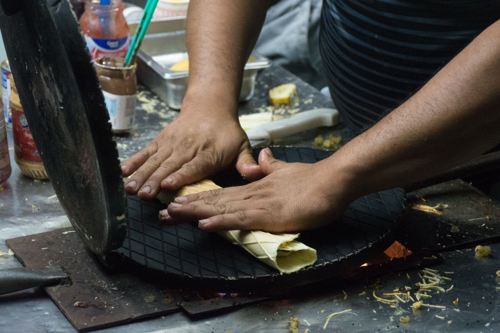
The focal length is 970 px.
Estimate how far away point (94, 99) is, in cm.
83.5
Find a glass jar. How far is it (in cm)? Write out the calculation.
Location: (118, 91)
Edges: (111, 57), (126, 132)
Apparent size = √((126 - 111)² + (132 - 57)²) = 76 px
True size ≈ 10.0 cm
Depth = focal length · true size / apparent size = 970 · 10.0 / 76 = 127.6 cm
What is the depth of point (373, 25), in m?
1.130
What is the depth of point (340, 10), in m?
1.167
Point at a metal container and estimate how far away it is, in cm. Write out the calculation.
Location: (173, 53)
Edges: (138, 53), (254, 82)
Apparent size = √((254 - 138)² + (82 - 53)²) = 120 px
True size ≈ 17.7 cm
Depth = focal length · true size / apparent size = 970 · 17.7 / 120 = 143.1 cm
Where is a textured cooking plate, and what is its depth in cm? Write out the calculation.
Location: (239, 265)
Edges: (123, 253), (394, 227)
Apparent size = √((394 - 123)² + (253 - 227)²) = 272 px
True size ≈ 27.5 cm
Depth = focal length · true size / apparent size = 970 · 27.5 / 272 = 98.1 cm
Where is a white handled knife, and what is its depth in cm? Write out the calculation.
Location: (291, 126)
Edges: (248, 137), (338, 114)
Apparent size = √((338 - 248)² + (137 - 114)²) = 93 px
True size ≈ 12.5 cm
Depth = focal length · true size / apparent size = 970 · 12.5 / 93 = 130.4 cm
